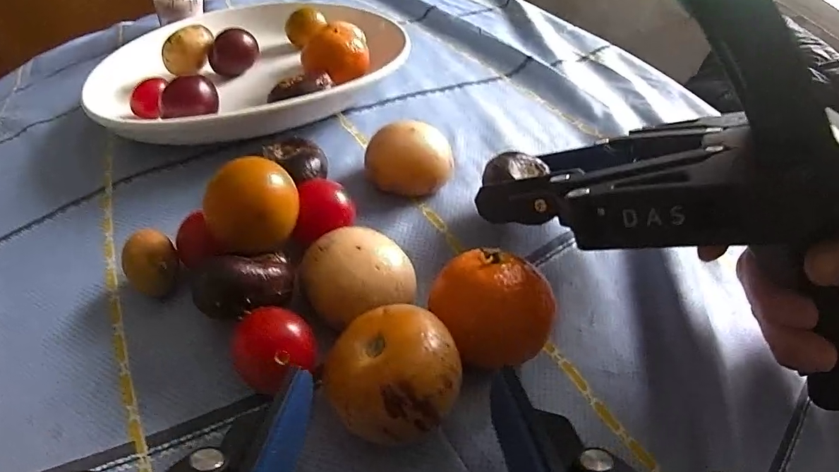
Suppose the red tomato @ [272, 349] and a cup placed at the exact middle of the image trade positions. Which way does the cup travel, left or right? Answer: Left.
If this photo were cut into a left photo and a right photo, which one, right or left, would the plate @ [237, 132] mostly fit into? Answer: Left.
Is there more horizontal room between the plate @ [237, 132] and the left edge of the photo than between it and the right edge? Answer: No.
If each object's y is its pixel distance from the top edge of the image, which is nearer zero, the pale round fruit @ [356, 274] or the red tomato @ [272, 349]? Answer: The pale round fruit.
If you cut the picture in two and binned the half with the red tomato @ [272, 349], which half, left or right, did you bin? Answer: Left.
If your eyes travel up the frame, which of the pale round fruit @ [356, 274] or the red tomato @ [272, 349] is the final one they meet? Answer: The pale round fruit.
